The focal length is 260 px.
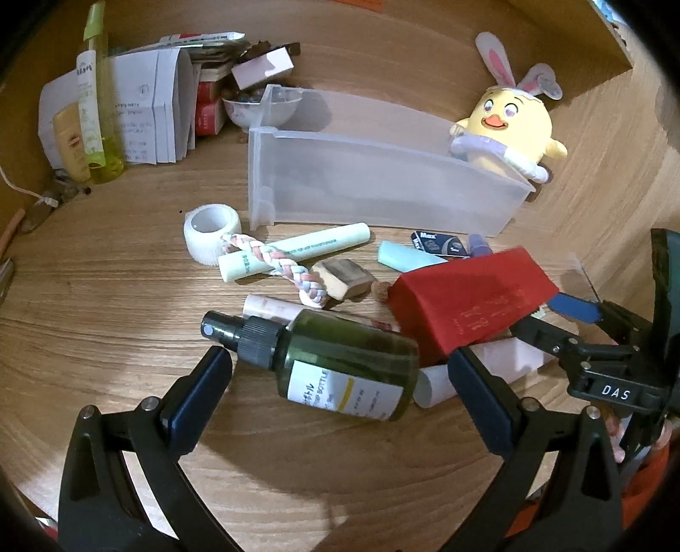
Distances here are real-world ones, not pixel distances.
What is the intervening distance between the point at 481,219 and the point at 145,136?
363mm

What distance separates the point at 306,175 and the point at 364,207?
0.180ft

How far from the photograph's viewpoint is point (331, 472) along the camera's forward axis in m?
0.10

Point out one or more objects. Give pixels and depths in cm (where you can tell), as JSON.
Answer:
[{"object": "braided cord", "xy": [276, 272]}, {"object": "bin", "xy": [383, 187], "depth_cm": 18.2}, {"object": "desk", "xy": [106, 306]}, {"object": "spray bottle", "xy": [340, 361], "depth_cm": 9.3}]

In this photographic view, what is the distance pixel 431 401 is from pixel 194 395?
10.4 cm

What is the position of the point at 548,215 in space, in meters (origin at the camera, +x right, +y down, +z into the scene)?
(0.368, -0.104, 0.344)

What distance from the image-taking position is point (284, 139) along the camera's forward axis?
136 millimetres

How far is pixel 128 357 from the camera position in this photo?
0.10 m

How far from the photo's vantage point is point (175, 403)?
0.206 ft

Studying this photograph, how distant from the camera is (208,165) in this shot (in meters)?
0.24

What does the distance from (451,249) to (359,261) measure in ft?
0.28

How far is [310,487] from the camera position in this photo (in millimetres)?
88

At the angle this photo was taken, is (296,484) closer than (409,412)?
Yes

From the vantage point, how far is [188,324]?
0.421 ft

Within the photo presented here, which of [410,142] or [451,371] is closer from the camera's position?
[451,371]

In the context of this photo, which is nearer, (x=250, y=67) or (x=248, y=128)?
(x=250, y=67)

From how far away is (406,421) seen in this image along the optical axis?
118mm

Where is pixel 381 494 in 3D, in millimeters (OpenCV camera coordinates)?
(20, 105, 90)
